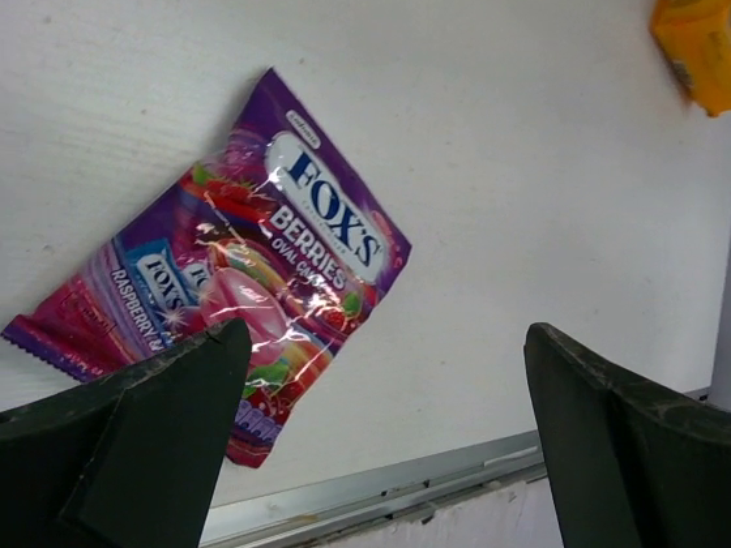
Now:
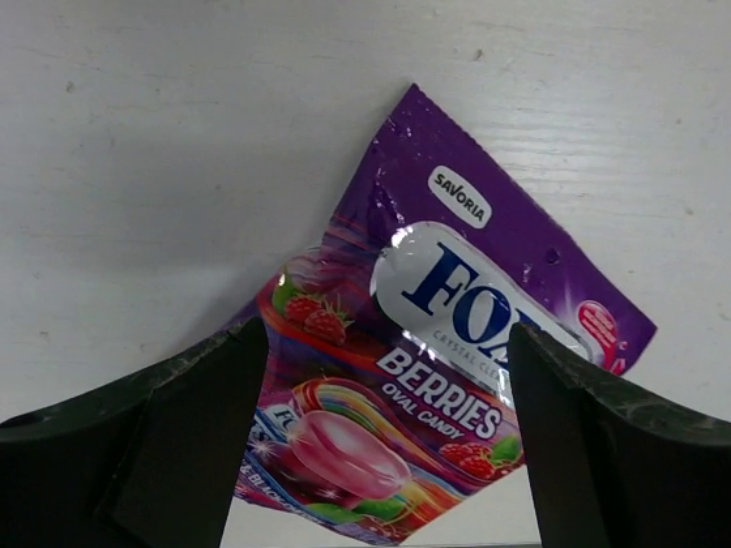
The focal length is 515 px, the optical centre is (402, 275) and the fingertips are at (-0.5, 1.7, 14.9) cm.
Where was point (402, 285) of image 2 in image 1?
[283, 164]
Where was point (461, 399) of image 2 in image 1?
[322, 254]
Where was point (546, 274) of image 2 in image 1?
[352, 187]
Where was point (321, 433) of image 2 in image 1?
[228, 291]
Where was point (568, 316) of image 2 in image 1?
[368, 215]
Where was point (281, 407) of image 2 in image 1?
[197, 266]
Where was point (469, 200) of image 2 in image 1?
[308, 132]
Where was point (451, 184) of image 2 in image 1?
[298, 121]
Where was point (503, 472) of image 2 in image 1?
[352, 326]
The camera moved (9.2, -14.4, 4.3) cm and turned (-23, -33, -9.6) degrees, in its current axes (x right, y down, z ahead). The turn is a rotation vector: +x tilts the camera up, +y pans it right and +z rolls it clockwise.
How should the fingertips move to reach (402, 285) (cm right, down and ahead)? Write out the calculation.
Same point in image 1: (283, 164)
Lens distortion: small
Without the rotation = (283, 164) rotated by (23, 33, 9.6) degrees = (648, -102)
Disparity in y = -102 - 285 = -387 px
Pixels from centre = -102 - 275 = -377 px
Depth = (focal length * move down - pixels from centre * move ahead) / disparity = (515 * (-14.4) - (-377) * 4.3) / (-387) = (-7416 - (-1621.1)) / (-387) = -5794.9 / (-387) = 15.0 cm
Right of the camera = (x - centre x) * depth / focal length = (402 - 402) * 15.0 / 515 = 0.0 cm
Down from the camera = (y - centre y) * depth / focal length = (285 - 275) * 15.0 / 515 = 0.3 cm
Offset = (right, down, depth) - fingertips = (0.0, 0.3, 15.0) - (-0.5, 1.7, 14.9) = (0.5, -1.4, 0.1) cm
Is that point where the fingertips would close? maybe
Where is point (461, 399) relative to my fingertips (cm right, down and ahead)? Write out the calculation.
Same point in image 1: (322, 254)
Lens distortion: small
Without the rotation = (322, 254) rotated by (23, 33, 9.6) degrees = (672, 25)
Disparity in y = 25 - 399 = -374 px
Pixels from centre = 25 - 275 = -250 px
Depth = (focal length * move down - pixels from centre * move ahead) / disparity = (515 * (-14.4) - (-250) * 4.3) / (-374) = (-7416 - (-1075)) / (-374) = -6341 / (-374) = 17.0 cm
Right of the camera = (x - centre x) * depth / focal length = (461 - 402) * 17.0 / 515 = 1.9 cm
Down from the camera = (y - centre y) * depth / focal length = (399 - 275) * 17.0 / 515 = 4.1 cm
Offset = (right, down, depth) - fingertips = (1.9, 4.1, 17.0) - (-0.5, 1.7, 14.9) = (2.4, 2.4, 2.1) cm
Is that point where the fingertips would close? no
